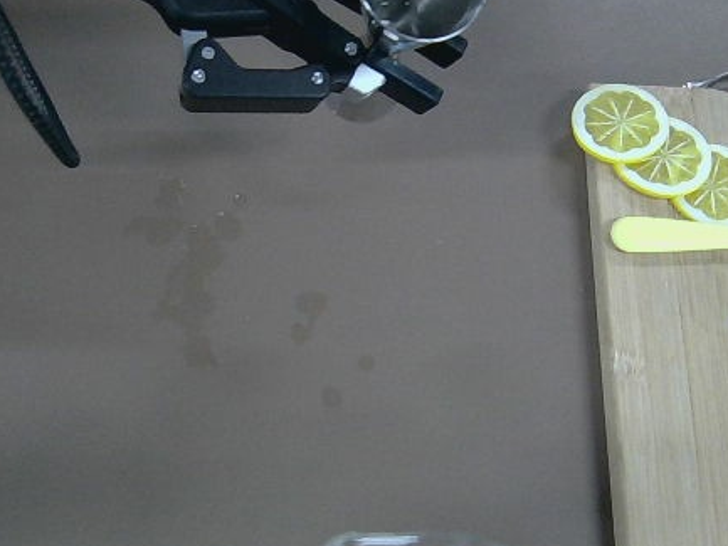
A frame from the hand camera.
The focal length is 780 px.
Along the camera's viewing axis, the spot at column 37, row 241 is 462 mm out.
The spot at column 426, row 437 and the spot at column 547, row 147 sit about 204 mm from each other.
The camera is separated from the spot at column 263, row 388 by 430 mm.
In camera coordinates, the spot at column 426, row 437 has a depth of 422 mm.
